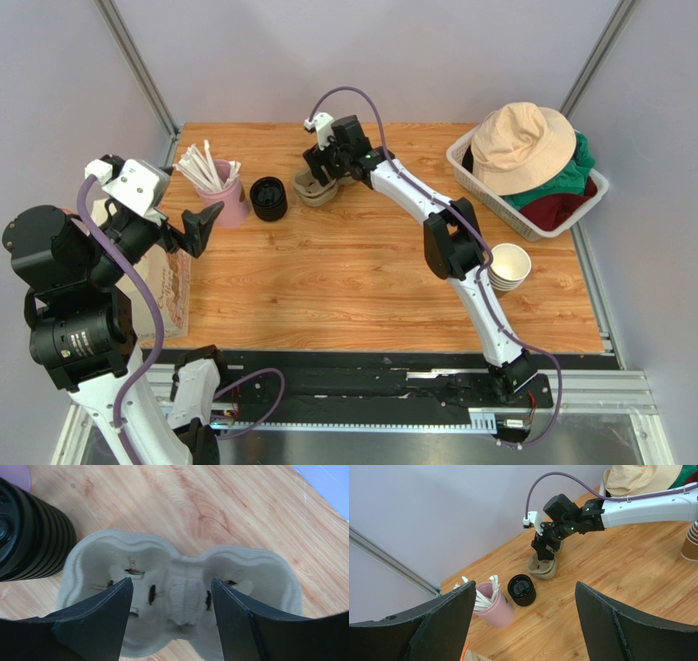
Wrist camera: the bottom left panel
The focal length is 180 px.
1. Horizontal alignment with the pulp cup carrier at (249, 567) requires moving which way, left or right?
right
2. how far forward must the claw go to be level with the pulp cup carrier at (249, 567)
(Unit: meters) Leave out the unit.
0.03
